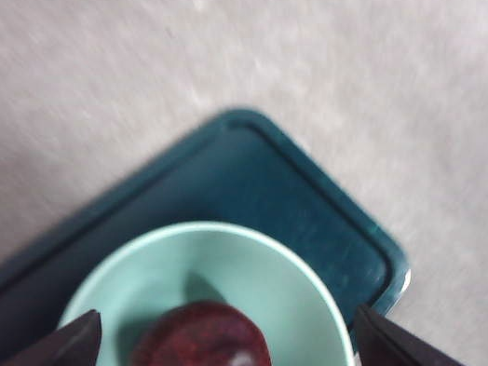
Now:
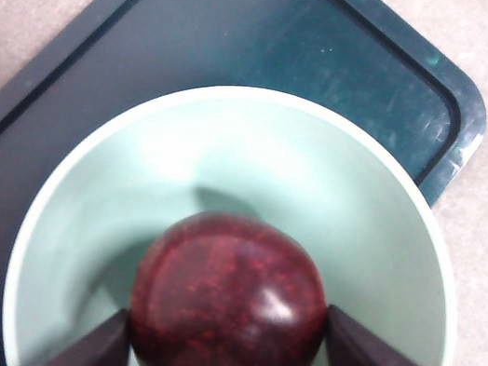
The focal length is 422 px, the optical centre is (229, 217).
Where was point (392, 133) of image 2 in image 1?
[345, 276]
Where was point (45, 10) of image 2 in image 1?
[111, 165]
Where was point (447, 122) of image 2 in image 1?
[382, 273]
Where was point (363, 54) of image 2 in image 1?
[326, 219]
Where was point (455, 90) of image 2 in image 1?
[388, 252]
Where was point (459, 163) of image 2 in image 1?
[391, 303]
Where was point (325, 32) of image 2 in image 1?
[301, 202]
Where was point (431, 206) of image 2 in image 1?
hidden
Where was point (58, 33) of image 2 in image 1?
[118, 181]
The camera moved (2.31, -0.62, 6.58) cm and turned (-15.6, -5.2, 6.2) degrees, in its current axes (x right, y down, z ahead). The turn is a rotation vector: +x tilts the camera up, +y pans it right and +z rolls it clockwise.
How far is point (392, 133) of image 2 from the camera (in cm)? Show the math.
Match in image 1: (345, 276)
Lens distortion: small
Corrected for the turn = (345, 276) rotated by (15.6, 5.2, -6.2) degrees = (388, 145)
Disparity in y = 145 - 133 = 12 px
Pixels from centre = 145 - 217 = -72 px
Depth = (focal length * move down - pixels from centre * move ahead) / disparity = (422 * (-0.62) - (-72) * 6.58) / 12 = (-261.64 - (-473.76)) / 12 = 212.12 / 12 = 17.7 cm
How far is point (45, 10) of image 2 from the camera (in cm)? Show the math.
Match in image 1: (111, 165)
Lens distortion: small
Corrected for the turn = (111, 165) rotated by (15.6, 5.2, -6.2) degrees = (133, 56)
Disparity in x = 133 - 45 = 88 px
Pixels from centre = 133 - 229 = -96 px
Depth = (focal length * move right - pixels from centre * move ahead) / disparity = (422 * 2.31 - (-96) * 6.58) / 88 = (974.82 - (-631.68)) / 88 = 1606.5 / 88 = 18.3 cm
